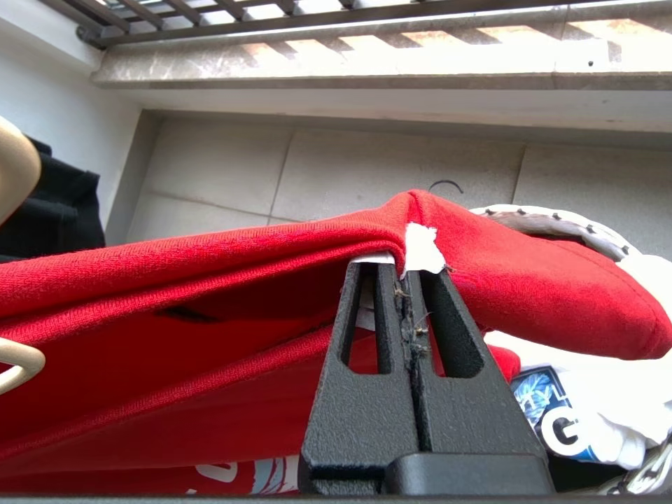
### In the actual world, point (548, 227) is how far from point (221, 180)? Tell me briefly.
Best guess: 1.03 metres.

### Check whether the distance from the camera to point (361, 47) is below 0.6 metres. Answer yes or no.
No.

### Point (39, 56) vs point (173, 155): is the first one farther from the camera? Answer yes or no.
No.

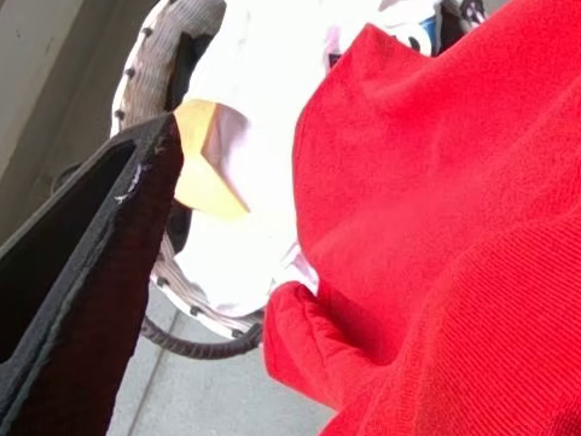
### In the actual world, point (354, 9) is how far from point (242, 68)? Tell me briefly.
Best guess: 0.11 metres.

### Check whether the distance from the camera to point (242, 68) is below 2 metres. Answer yes or no.
Yes.

### Point (250, 402) vs point (144, 82): is the first one farther from the camera? Answer yes or no.
Yes.

